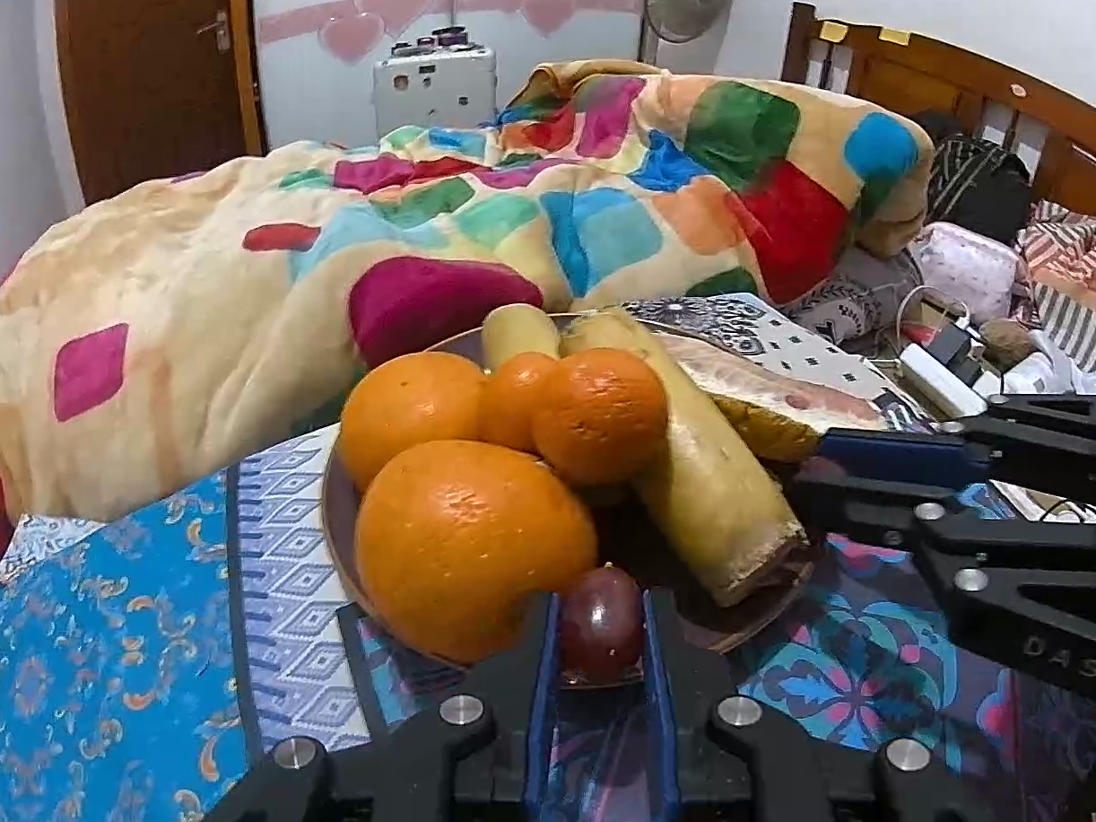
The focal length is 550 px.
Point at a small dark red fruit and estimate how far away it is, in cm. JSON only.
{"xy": [601, 617], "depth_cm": 11.2}
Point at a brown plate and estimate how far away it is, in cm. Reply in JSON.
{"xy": [630, 540], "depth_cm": 18.3}
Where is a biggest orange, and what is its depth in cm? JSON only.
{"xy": [461, 529], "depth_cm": 12.3}
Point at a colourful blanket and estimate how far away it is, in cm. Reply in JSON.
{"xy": [178, 326], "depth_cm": 34.5}
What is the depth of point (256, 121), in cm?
127.0
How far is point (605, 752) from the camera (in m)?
0.143
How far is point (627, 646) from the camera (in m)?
0.110
